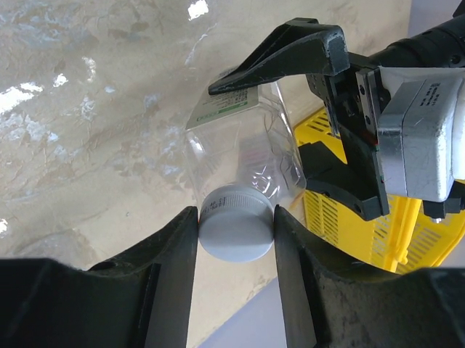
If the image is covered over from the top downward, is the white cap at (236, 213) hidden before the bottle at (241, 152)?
no
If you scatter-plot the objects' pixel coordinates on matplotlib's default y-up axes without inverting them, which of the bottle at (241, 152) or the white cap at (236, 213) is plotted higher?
the white cap
